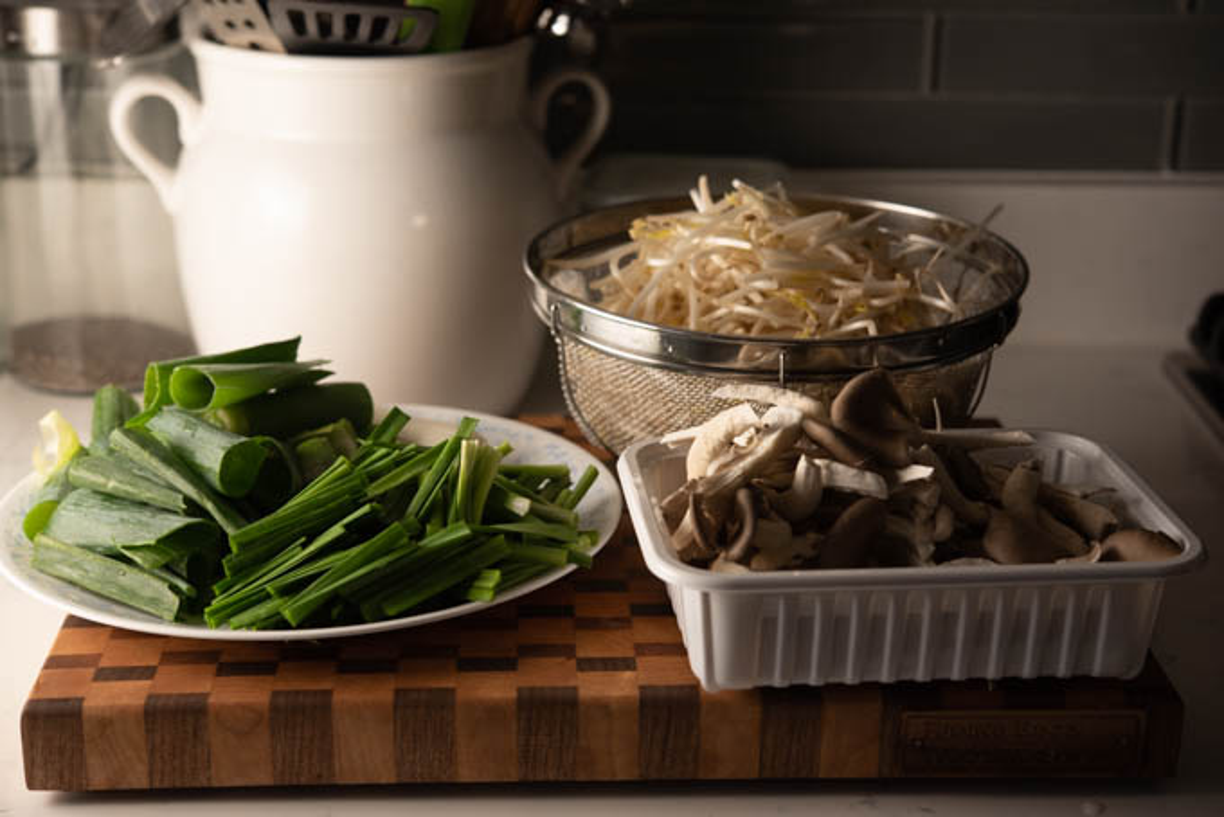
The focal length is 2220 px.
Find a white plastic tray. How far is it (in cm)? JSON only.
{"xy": [915, 598], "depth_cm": 80.2}
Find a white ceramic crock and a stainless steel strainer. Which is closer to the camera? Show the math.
White ceramic crock: pixel (366, 209), depth ≈ 102.2 cm
Stainless steel strainer: pixel (693, 362), depth ≈ 92.1 cm
Compare the depths: 92.1 < 102.2
Closer to the camera: stainless steel strainer
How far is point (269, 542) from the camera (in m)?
0.848
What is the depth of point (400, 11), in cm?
96.8
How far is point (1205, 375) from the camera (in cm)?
120.1
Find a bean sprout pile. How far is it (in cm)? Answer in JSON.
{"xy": [769, 270], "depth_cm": 95.9}
